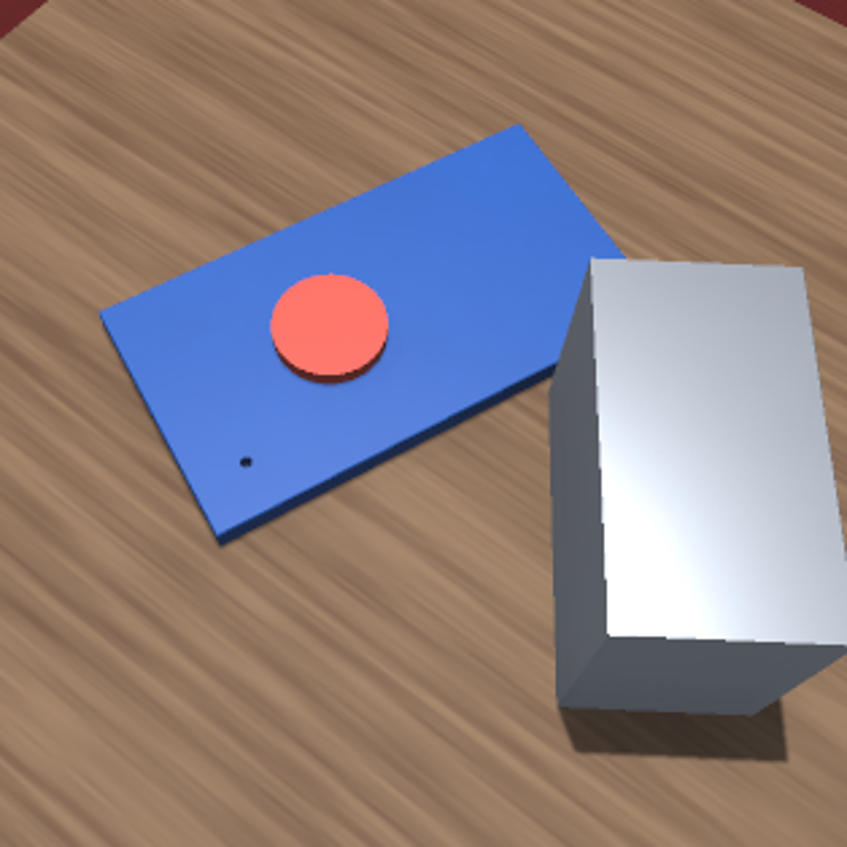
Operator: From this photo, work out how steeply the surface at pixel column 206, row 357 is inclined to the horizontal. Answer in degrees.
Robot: 0
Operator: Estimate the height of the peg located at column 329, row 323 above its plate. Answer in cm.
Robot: 0.7
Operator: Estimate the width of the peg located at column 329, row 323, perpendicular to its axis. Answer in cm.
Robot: 4.2
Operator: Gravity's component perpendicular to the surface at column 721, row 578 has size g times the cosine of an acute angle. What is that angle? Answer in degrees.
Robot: 0
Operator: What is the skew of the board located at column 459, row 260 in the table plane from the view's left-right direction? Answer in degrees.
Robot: 30
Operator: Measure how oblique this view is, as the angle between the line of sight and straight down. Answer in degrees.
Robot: 26
